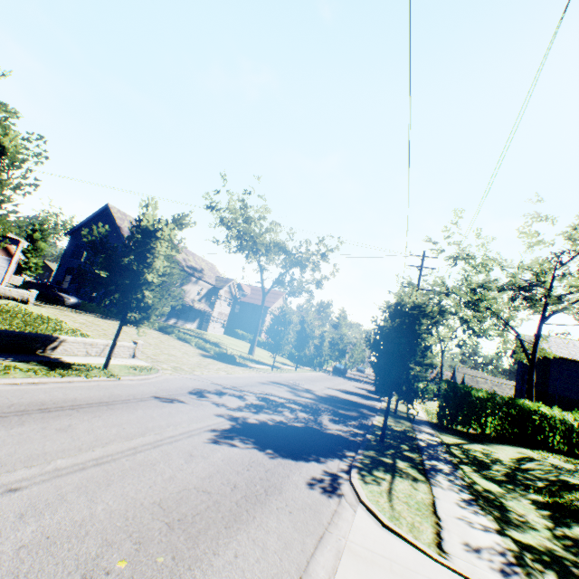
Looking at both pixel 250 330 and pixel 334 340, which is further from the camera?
pixel 250 330

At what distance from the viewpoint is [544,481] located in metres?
11.5

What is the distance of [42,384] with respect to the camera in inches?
333

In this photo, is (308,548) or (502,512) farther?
(502,512)

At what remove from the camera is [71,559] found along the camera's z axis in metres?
3.26

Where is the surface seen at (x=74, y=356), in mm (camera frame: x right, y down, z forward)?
(-9190, 2883, 12383)

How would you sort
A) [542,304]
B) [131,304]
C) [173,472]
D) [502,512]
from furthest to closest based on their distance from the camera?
[542,304], [131,304], [502,512], [173,472]

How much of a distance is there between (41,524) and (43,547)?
43cm

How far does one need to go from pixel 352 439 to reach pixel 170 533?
872 centimetres

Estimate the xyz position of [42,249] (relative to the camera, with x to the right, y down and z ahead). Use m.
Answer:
(-50.19, -8.17, 58.72)

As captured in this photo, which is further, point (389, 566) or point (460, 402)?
point (460, 402)

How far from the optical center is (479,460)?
13.0 metres

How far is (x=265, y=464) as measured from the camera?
697 cm

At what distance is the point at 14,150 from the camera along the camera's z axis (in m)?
7.47

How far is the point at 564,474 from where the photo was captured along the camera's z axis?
12.4m

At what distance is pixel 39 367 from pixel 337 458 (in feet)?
33.2

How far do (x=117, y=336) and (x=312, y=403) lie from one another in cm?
1049

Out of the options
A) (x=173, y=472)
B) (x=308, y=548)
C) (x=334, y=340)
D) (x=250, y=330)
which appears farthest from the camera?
(x=250, y=330)

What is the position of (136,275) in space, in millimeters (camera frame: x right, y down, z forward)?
(-6323, -578, 11938)

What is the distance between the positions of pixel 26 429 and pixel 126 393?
3879mm

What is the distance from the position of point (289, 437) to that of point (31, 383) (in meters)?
7.82

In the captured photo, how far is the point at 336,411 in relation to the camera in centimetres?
1603

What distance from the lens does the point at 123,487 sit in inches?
187
